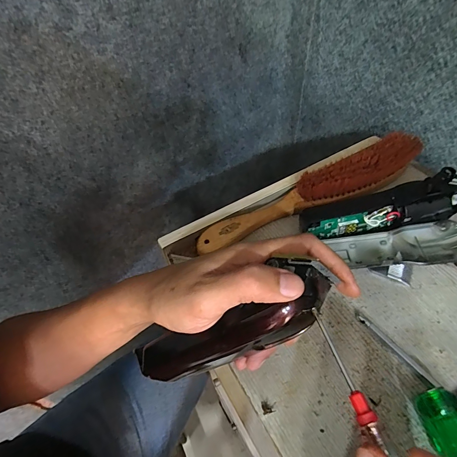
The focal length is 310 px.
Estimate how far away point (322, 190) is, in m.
0.303
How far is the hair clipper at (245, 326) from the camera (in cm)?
23.0
